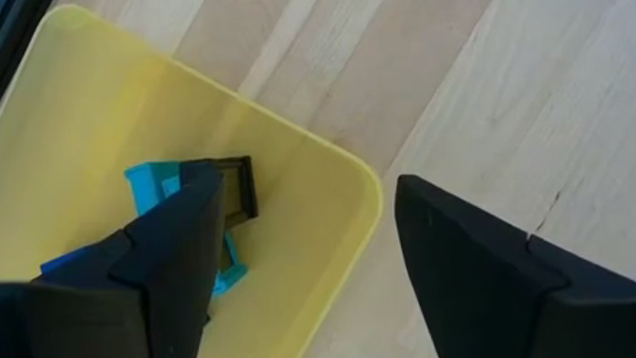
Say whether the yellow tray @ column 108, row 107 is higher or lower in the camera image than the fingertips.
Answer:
higher
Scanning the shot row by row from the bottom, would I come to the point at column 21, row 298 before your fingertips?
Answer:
yes
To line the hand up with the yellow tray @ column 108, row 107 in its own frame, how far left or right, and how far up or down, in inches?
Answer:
4.3in to the left; 1.7in down
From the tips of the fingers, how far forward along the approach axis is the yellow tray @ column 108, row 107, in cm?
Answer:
18.1cm
